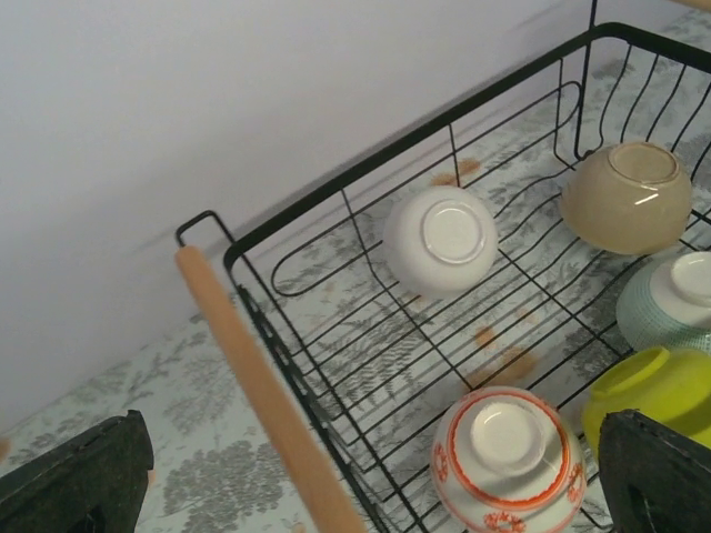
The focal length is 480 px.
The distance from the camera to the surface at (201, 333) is 53.1 centimeters.
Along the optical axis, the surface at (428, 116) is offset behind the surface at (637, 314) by 14.1 centimeters.
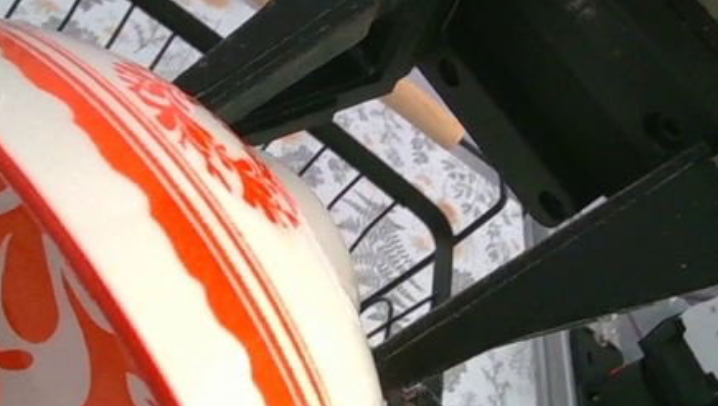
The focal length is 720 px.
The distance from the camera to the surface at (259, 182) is 8.4 centimeters.
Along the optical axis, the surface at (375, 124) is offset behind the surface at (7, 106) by 69.3 centimeters.
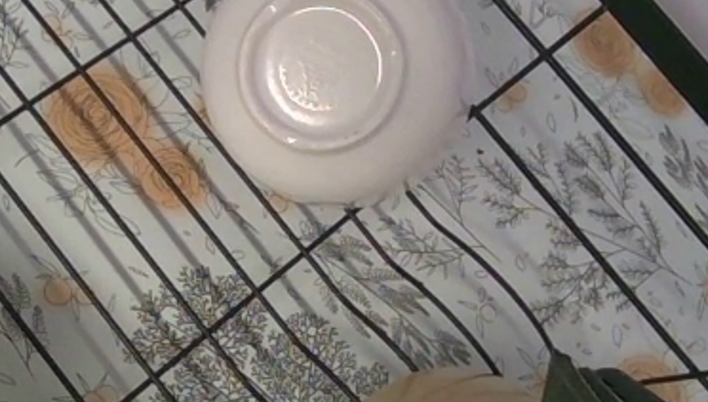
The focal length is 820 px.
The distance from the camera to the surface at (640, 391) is 8.8 centimeters.
